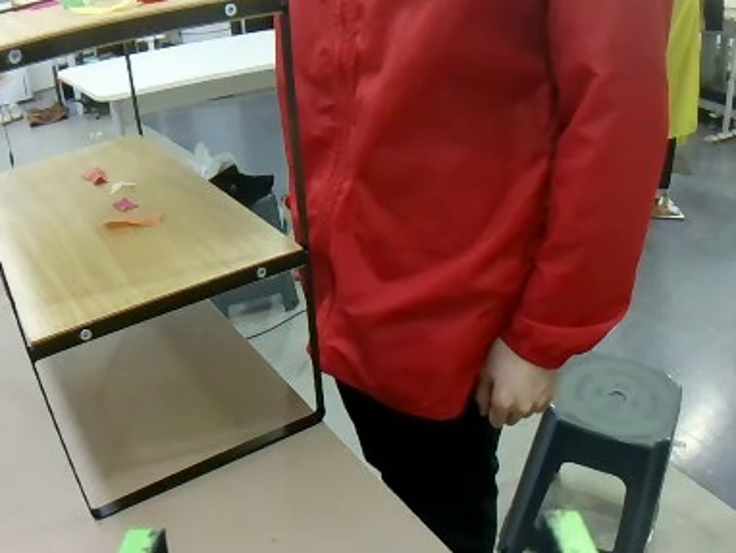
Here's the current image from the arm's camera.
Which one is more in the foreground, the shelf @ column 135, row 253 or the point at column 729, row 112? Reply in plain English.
The shelf @ column 135, row 253 and the point at column 729, row 112 differ in depth, and the closer of them is the shelf @ column 135, row 253.
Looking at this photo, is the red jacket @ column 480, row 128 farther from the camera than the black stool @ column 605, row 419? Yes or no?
no
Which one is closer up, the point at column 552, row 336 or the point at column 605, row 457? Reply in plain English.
Between the point at column 605, row 457 and the point at column 552, row 336, the nearer to the camera turns out to be the point at column 552, row 336.
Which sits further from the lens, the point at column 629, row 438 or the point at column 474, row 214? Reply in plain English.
As for the point at column 474, row 214 and the point at column 629, row 438, the farther away is the point at column 629, row 438.
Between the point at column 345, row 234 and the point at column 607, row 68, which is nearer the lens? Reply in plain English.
Comparing how far the point at column 607, row 68 and the point at column 345, row 234 are from the camera, the nearer is the point at column 607, row 68.
